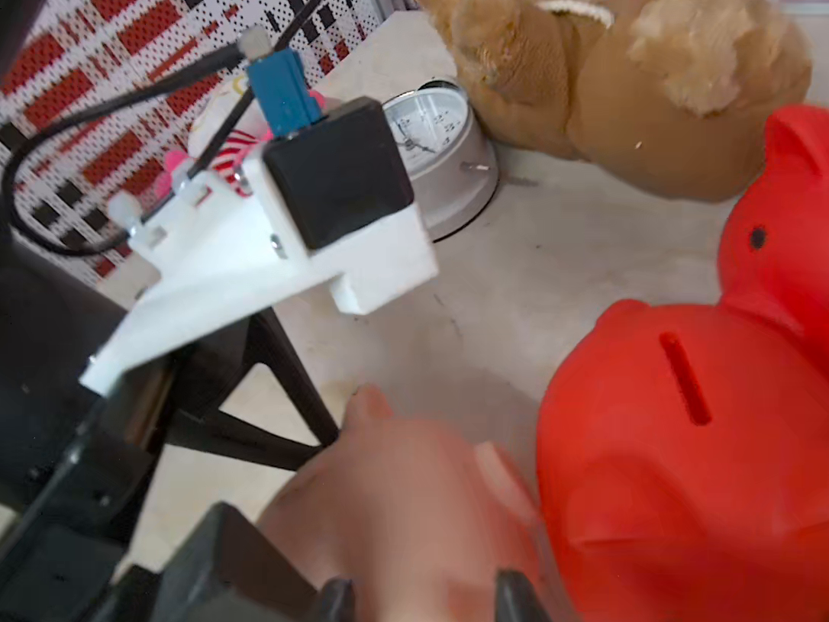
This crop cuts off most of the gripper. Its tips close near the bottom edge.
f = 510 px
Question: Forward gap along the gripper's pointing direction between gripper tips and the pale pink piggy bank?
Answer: 5.9 centimeters

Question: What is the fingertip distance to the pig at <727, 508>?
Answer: 8.6 centimeters

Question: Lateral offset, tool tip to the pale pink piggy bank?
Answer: 0.5 centimeters to the left

